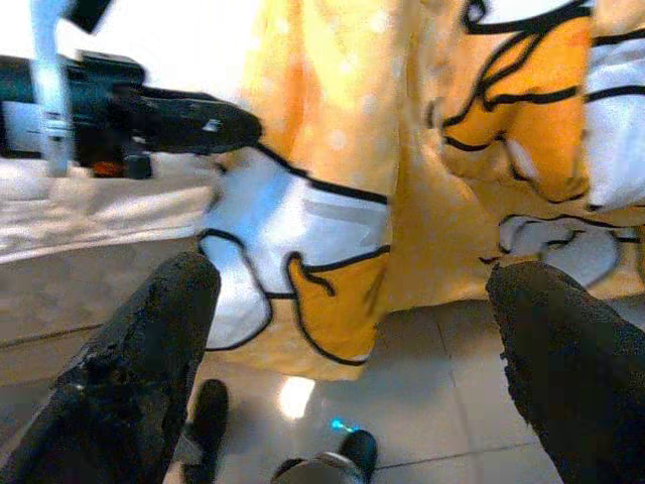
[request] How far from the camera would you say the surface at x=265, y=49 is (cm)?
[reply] around 27.2 cm
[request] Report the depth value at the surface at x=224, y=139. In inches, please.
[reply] around 9.3 in
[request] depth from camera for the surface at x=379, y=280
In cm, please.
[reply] around 32.9 cm
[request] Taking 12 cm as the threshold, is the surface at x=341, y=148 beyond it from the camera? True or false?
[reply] true
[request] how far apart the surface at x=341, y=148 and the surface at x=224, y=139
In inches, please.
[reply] around 2.8 in
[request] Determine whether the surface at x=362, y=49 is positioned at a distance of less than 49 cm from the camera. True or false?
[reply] true
